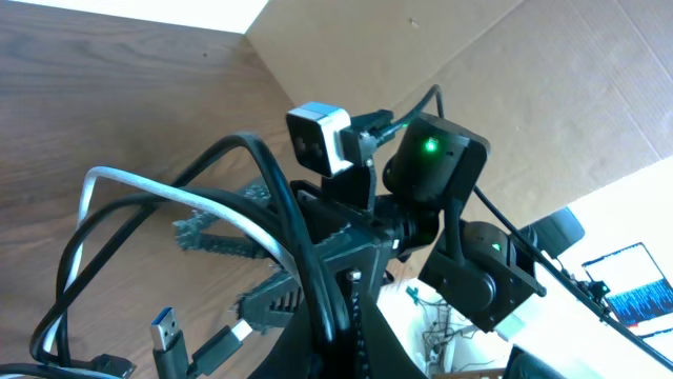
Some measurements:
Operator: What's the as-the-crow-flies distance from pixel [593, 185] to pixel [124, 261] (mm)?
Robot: about 855 mm
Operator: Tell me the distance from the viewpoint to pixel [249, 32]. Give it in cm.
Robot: about 91.7 cm
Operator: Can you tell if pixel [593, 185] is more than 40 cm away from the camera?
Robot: yep
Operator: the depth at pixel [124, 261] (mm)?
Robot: about 415 mm
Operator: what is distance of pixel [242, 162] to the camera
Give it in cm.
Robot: about 66.2 cm
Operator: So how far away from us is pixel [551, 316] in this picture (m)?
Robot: about 0.252 m
